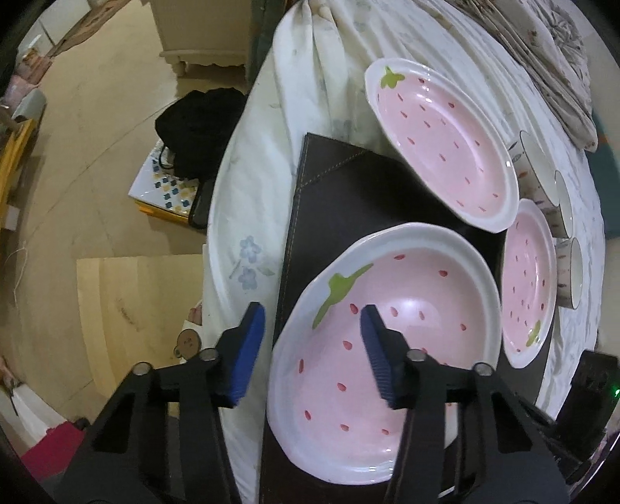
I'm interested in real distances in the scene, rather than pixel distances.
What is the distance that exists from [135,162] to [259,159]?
66.1 centimetres

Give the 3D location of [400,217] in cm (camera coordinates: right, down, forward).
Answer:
(6.7, -2.4, 17.2)

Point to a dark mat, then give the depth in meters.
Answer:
[349, 186], 0.164 meters

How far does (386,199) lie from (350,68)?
0.135 metres

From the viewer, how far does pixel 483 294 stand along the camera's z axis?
0.156 m

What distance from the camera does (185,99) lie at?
1.123 feet

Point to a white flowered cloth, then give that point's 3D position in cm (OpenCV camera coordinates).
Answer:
(248,217), at (-4.2, -2.1, 15.4)

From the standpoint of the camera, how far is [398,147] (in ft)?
0.449

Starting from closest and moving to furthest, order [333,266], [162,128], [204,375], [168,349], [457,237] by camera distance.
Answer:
1. [204,375]
2. [333,266]
3. [457,237]
4. [162,128]
5. [168,349]

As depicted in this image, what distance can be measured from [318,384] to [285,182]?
13.4 centimetres

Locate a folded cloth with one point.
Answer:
(543,58)

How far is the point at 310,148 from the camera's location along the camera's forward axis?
0.160 metres

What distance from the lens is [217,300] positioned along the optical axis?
14.6cm

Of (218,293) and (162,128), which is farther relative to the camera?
(162,128)

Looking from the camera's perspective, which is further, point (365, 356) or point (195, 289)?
point (195, 289)

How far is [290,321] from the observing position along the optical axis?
11.4 cm

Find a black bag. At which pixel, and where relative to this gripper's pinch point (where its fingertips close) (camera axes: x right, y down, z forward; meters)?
[198,128], offset (-0.193, -0.239, 0.205)

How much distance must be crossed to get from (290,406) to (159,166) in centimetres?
49.2

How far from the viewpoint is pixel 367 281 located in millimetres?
142

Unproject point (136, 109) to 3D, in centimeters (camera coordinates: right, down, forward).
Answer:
(-60.6, -48.0, 55.0)

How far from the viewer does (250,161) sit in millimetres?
160
